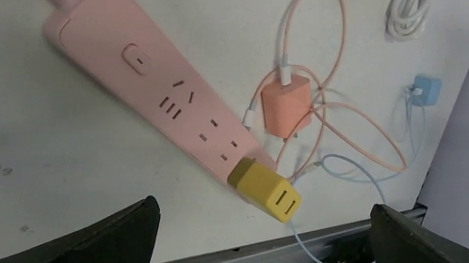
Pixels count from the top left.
Question: Compared to the pink power strip, is the yellow plug more to the left or to the right in this photo?
Answer: right

Question: Suppose the gripper extends 5 centimetres forward. Do the fingertips end up short of the point level with the pink power strip? (yes/no)
Answer: yes

Question: fingertips past the yellow plug after moving the gripper 4 centimetres forward? (yes/no)
Answer: no

